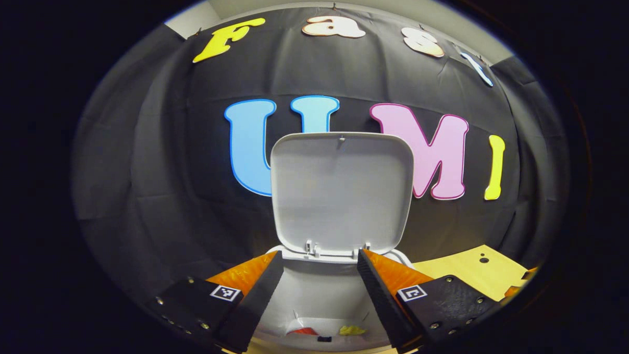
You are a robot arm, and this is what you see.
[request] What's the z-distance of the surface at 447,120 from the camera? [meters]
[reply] ~0.378 m
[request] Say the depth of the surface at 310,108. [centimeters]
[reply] ~42.1 cm
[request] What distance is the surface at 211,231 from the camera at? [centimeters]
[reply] ~51.7 cm
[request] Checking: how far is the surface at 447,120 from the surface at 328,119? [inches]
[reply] ~15.3 in
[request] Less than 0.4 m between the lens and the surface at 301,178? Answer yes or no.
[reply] yes
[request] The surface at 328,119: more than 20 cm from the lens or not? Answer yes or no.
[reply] yes
